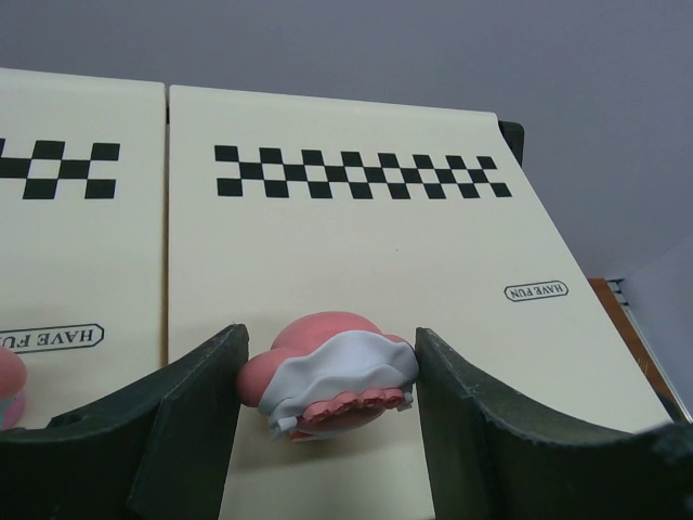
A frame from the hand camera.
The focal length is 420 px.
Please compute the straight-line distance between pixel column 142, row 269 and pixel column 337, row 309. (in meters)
It's about 0.086 meters.

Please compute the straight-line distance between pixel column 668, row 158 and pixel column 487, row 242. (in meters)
It's about 0.533 meters.

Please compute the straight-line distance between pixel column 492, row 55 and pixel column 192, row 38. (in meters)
It's about 0.280 meters.

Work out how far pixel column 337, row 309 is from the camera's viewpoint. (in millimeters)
196 millimeters, roughly.

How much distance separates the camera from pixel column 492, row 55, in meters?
The depth is 0.414 meters.

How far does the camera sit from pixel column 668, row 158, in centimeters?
It's 59.9 centimeters away.

